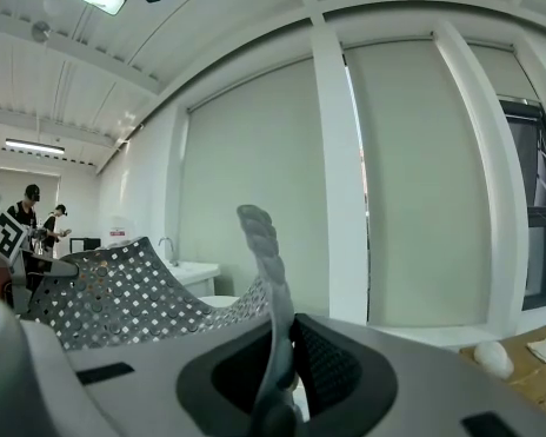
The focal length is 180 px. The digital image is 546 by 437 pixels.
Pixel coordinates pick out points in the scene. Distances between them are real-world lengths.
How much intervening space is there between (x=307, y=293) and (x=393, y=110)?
136.1cm

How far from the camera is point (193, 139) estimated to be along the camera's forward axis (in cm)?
181.8

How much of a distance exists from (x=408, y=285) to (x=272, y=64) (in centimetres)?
207.5

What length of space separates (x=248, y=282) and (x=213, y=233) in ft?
1.747

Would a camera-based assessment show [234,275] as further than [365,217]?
Yes

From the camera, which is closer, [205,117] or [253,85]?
[253,85]

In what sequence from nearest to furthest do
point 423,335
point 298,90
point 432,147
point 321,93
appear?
point 423,335 < point 432,147 < point 321,93 < point 298,90

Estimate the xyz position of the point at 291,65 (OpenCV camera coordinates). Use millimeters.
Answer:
(132, -1366, 1314)

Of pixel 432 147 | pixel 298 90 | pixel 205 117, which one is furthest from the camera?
pixel 205 117

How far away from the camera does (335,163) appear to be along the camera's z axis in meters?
0.962

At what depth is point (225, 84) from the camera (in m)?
1.623

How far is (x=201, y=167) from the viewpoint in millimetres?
1697

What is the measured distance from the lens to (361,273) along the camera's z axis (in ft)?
2.746

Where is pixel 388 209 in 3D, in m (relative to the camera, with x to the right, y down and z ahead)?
(0.677, -0.060, 0.922)

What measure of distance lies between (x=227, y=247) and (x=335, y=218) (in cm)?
92.4

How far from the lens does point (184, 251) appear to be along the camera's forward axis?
5.695ft

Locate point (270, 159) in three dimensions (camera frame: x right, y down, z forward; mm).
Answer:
(-26, -447, 1326)

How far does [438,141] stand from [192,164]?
82.57 inches

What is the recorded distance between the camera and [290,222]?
3.979 ft

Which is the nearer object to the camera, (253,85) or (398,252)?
(398,252)

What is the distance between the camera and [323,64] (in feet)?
3.446

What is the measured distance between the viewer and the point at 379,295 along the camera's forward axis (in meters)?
0.903

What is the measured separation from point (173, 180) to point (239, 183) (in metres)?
0.862
